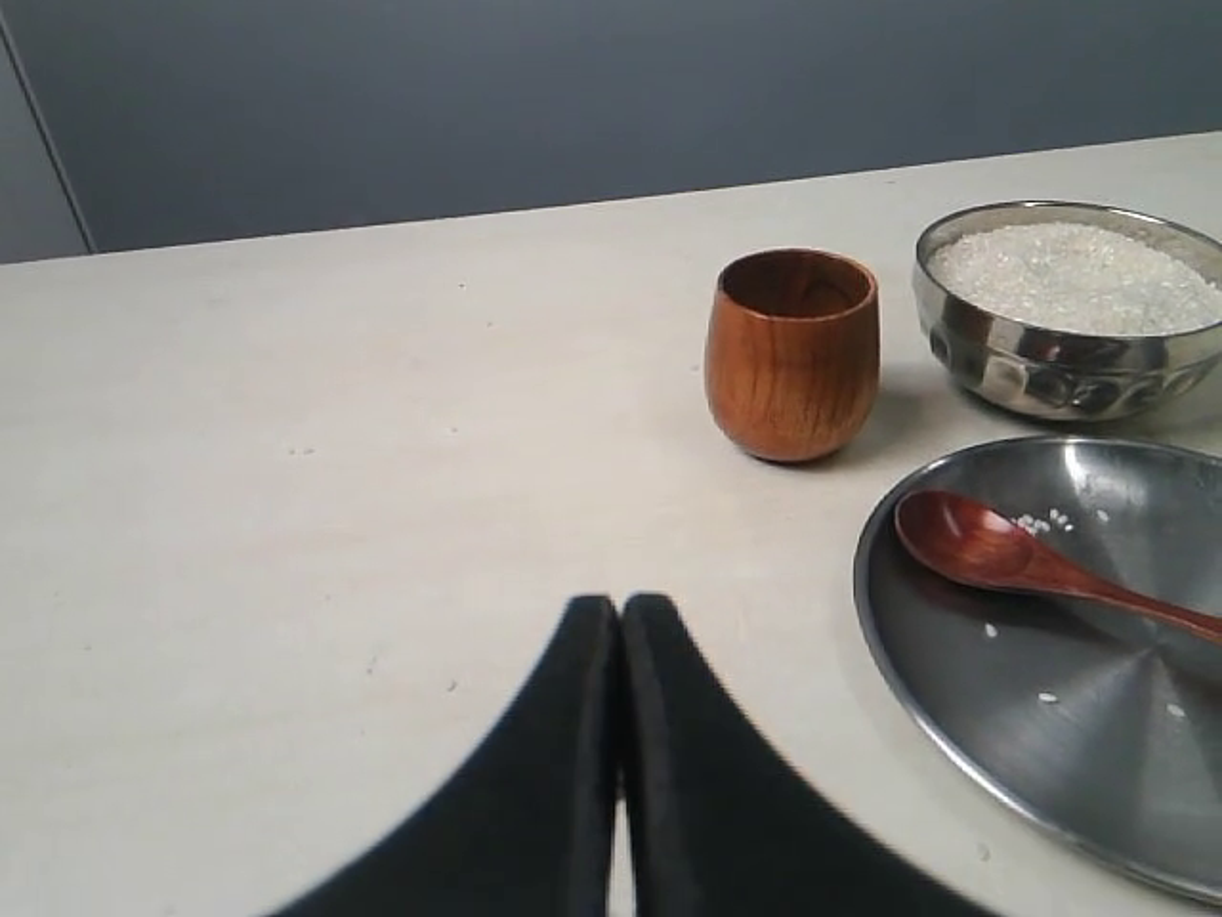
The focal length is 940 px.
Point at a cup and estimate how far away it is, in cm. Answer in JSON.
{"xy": [791, 348], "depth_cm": 37.0}
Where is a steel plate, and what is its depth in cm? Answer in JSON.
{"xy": [1079, 707], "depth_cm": 30.4}
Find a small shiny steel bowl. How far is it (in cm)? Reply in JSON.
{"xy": [1045, 373], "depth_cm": 38.6}
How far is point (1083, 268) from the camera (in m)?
0.44
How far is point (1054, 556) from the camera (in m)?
0.34
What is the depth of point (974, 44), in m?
0.98
